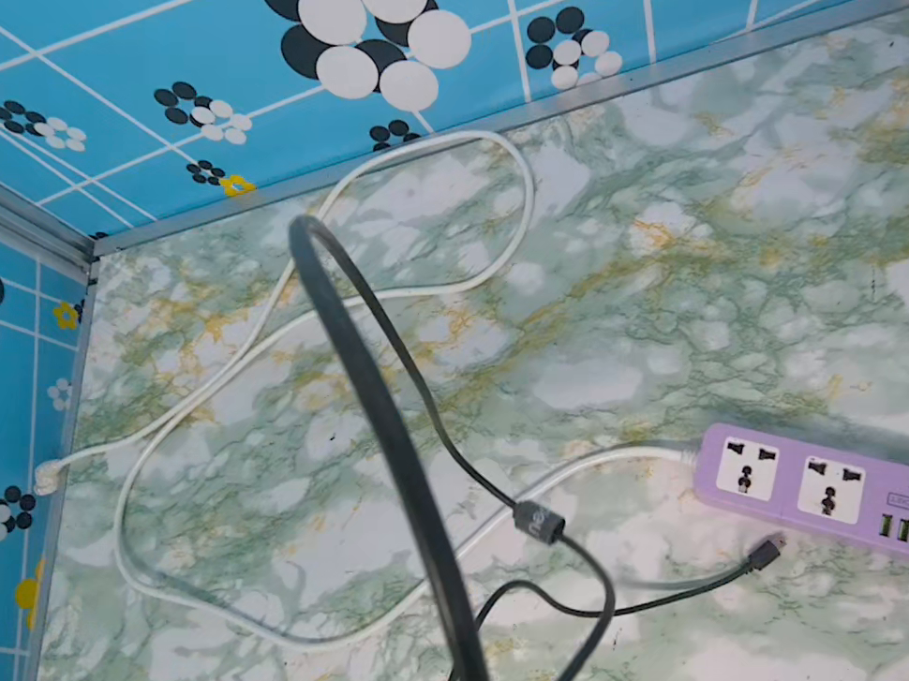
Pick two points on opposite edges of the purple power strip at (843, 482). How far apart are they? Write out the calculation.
Physical size: about 4.9 cm
Opposite edges: (830, 534), (851, 453)
Size in the image = sqrt((851 - 830)^2 + (534 - 453)^2) = 84 px
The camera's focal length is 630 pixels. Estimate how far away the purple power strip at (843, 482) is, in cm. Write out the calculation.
Depth = focal length * physical size / size in the image = 630 * 4.9 / 84 = 36.8 cm
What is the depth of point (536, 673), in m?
0.444
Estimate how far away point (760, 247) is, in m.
0.478
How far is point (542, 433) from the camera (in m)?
0.494
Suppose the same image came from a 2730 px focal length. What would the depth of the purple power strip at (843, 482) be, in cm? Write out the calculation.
Depth = focal length * physical size / size in the image = 2730 * 4.9 / 84 = 159.3 cm
